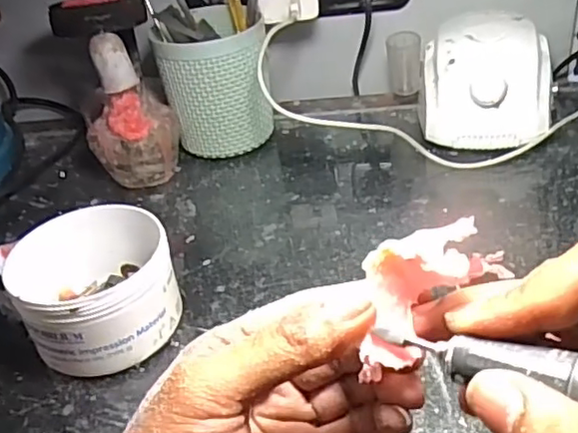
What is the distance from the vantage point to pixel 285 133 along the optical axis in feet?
1.922

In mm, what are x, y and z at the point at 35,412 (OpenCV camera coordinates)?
(-140, 108, 351)

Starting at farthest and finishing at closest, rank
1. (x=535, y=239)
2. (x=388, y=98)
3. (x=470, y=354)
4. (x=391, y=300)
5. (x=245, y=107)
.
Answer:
(x=388, y=98) > (x=245, y=107) > (x=535, y=239) > (x=391, y=300) > (x=470, y=354)

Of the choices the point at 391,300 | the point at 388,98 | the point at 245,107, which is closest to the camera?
the point at 391,300

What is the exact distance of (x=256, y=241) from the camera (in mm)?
458

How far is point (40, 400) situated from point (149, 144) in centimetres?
21.9

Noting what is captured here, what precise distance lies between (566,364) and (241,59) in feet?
1.298

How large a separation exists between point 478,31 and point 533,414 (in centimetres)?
42.9

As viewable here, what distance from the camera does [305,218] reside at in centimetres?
47.2

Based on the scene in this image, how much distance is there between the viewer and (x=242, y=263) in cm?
44.0

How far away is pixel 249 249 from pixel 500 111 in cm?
22.8

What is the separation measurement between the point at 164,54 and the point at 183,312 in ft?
0.721

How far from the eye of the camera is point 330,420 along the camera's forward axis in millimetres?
248

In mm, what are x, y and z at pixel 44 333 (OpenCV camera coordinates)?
(-134, 64, 348)

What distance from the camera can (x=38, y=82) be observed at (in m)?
0.653

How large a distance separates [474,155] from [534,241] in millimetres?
117

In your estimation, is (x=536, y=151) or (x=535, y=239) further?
(x=536, y=151)

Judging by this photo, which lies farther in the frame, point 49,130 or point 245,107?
point 49,130

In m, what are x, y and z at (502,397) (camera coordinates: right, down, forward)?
(0.057, 0.048, 0.168)

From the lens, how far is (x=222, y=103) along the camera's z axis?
0.526 m

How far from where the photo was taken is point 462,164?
0.512 meters

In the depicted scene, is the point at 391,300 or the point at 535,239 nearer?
the point at 391,300

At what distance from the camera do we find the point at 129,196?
531mm
